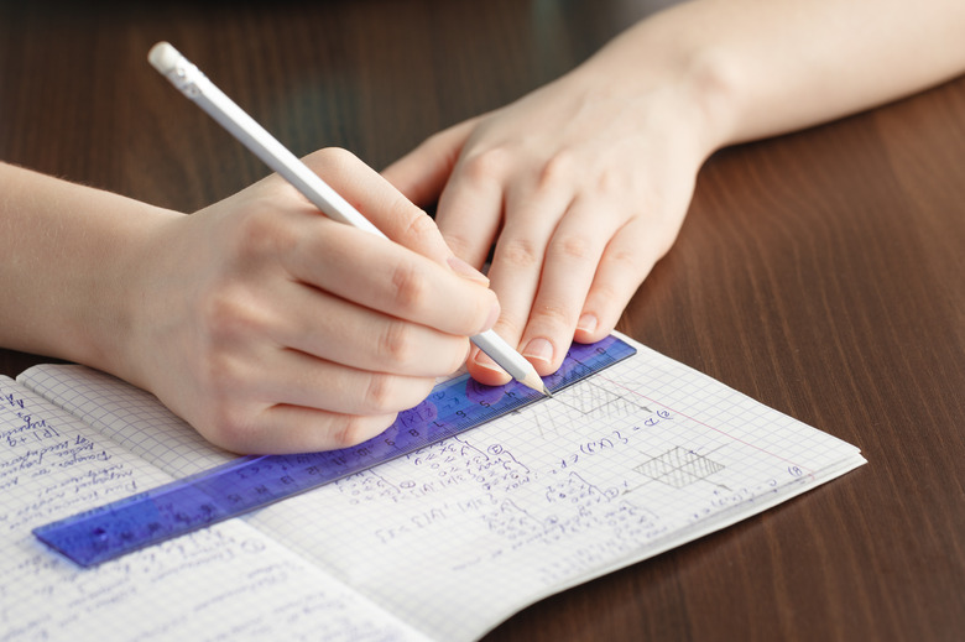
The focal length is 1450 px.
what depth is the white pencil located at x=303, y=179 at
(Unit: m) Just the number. 0.440
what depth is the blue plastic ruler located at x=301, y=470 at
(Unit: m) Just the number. 0.477
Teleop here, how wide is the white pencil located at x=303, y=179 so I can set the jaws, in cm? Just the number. 0.6
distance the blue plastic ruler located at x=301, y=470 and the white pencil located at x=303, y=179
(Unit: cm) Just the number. 10.0
